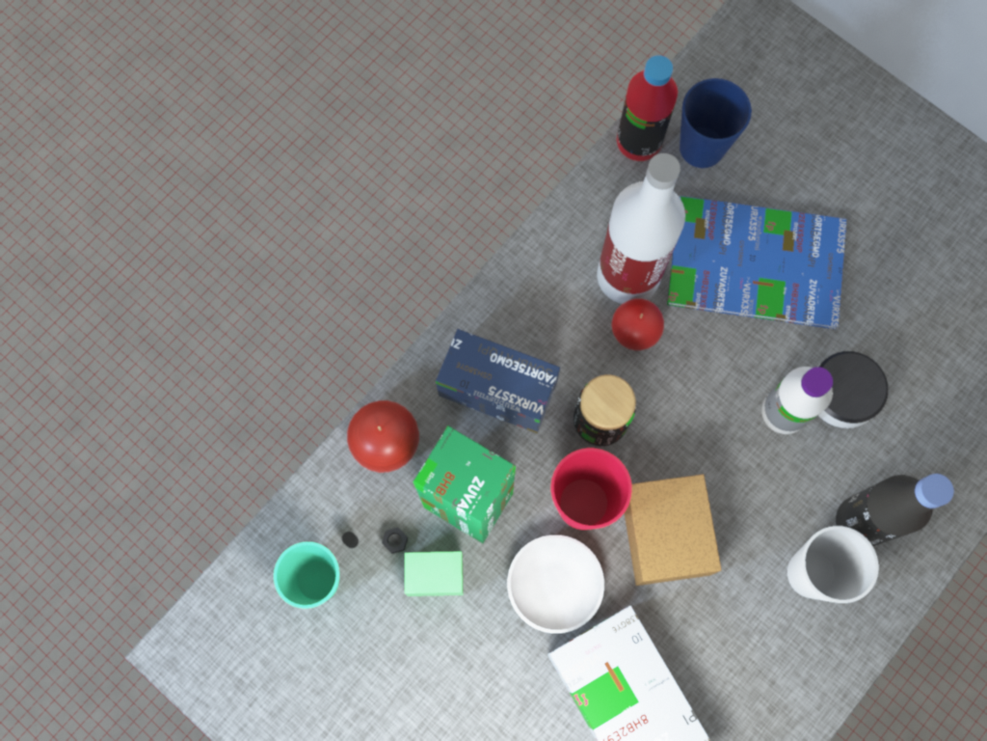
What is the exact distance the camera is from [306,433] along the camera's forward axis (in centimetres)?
214.1

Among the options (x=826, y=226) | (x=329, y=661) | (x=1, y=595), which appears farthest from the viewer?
(x=1, y=595)

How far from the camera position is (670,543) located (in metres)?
1.236

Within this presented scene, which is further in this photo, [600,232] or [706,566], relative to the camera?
[600,232]

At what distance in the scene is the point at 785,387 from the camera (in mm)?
1242

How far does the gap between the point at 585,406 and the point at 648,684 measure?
0.975 ft

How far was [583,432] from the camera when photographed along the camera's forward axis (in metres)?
1.297

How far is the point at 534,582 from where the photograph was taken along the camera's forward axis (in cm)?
128.7

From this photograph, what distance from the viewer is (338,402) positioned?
7.072ft

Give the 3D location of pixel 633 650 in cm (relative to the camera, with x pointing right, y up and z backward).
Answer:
(14.7, -29.4, -121.3)

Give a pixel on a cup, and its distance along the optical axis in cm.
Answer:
(834, 566), 128.9 cm

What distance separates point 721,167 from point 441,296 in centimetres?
88.2

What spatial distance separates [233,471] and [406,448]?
94.1cm

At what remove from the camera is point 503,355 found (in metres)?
1.283

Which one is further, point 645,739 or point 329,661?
point 329,661

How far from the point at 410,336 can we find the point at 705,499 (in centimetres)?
103.7

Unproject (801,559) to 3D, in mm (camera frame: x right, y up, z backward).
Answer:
(318, -195, -1193)

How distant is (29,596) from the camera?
81.32 inches
